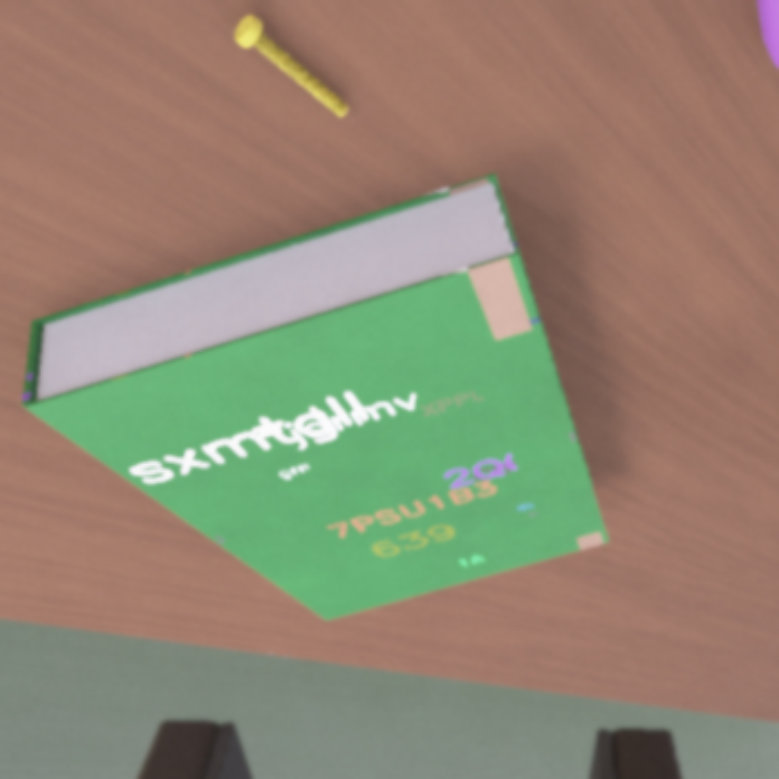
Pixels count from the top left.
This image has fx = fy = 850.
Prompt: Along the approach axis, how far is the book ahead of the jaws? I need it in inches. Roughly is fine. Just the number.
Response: 5

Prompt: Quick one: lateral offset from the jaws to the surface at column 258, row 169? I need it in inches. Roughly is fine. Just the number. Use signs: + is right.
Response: -2

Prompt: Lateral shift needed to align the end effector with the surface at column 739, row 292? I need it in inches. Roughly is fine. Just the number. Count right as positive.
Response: 3

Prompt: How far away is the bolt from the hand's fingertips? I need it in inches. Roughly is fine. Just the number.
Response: 5

